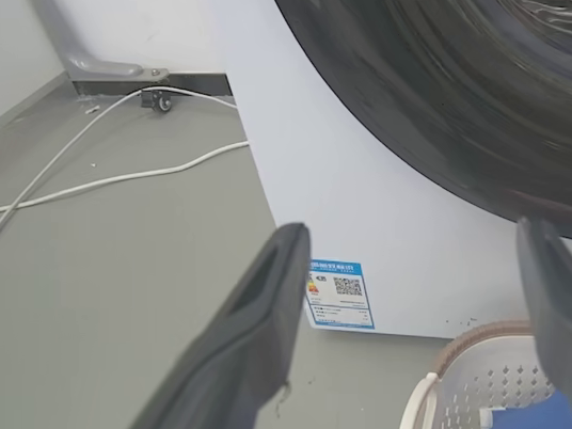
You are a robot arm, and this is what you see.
The blue label at <339, 296> sits 54.7 cm from the camera.
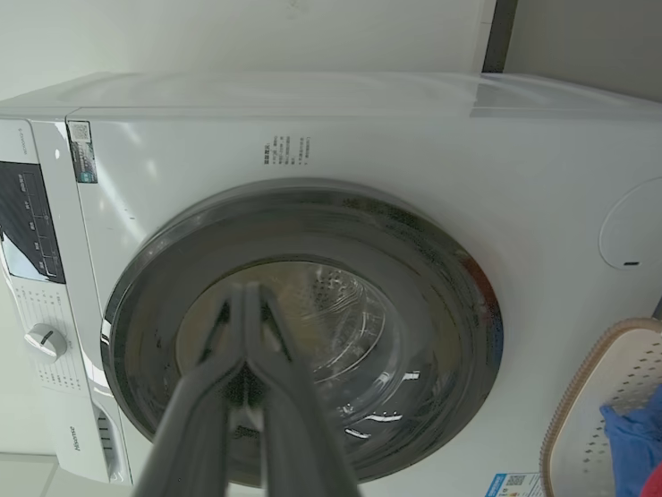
Pixel <111, 274> sits 48.7 cm from the camera.
